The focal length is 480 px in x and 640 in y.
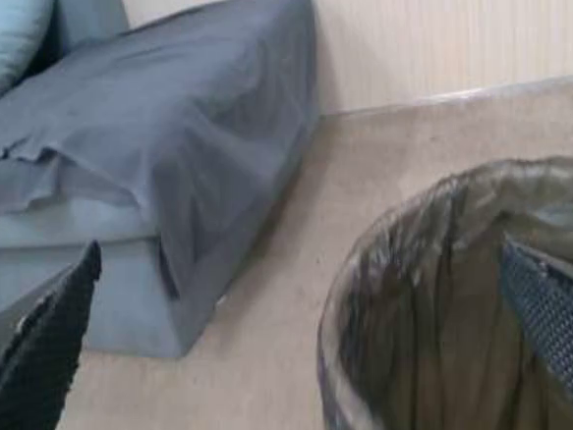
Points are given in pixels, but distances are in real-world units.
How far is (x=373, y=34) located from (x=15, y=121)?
851mm

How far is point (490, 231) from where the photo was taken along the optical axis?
40.4cm

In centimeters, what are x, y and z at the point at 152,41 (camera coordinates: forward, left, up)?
(114.3, 31.6, 30.5)

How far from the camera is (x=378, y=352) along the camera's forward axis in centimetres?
38.9

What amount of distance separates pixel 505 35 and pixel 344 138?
1.339 feet

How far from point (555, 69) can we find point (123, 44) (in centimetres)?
103.4

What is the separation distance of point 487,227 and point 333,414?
20.4 centimetres

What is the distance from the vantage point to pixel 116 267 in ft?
2.441

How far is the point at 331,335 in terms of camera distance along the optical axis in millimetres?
310

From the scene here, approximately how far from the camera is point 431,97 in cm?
128.6

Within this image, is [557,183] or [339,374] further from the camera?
[557,183]

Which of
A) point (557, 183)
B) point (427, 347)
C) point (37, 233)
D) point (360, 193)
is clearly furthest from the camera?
point (360, 193)

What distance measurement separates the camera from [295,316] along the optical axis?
806mm

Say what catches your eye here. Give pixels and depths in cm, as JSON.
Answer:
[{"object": "bin", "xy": [413, 356], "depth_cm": 42.0}]

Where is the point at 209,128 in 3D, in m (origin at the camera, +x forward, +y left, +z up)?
(0.753, 0.119, 0.099)

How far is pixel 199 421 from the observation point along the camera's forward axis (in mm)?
685

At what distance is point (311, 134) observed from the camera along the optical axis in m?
1.303

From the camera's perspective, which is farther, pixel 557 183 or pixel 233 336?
pixel 233 336
